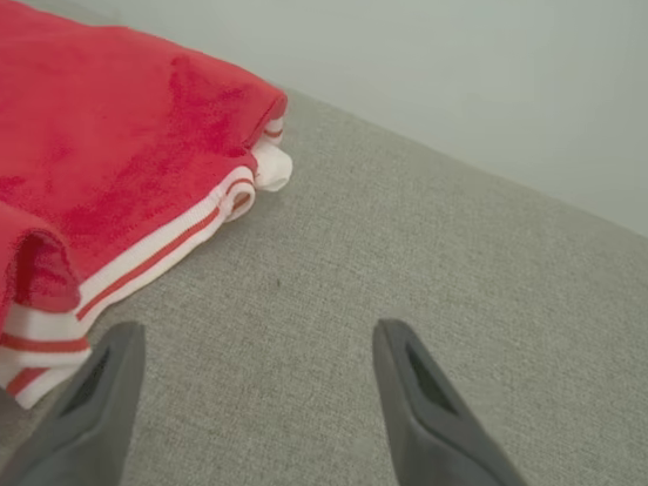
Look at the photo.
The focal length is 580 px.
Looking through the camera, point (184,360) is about 18.2 centimetres away.
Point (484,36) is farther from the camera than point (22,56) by 25.2 centimetres.
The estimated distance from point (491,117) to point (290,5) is 19.1 centimetres.
